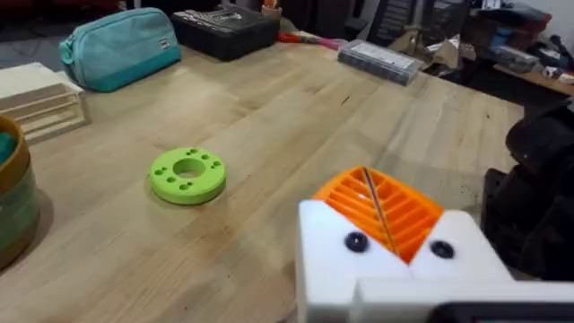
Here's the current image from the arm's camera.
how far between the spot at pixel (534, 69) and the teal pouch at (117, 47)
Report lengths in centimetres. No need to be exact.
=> 197
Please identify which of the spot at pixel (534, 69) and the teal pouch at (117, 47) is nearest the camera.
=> teal pouch at (117, 47)
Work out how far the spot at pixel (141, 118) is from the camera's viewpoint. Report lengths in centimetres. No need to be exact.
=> 49
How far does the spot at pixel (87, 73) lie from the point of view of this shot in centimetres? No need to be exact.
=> 50
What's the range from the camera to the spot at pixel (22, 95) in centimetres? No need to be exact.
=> 40
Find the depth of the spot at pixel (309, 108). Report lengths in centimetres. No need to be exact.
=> 61
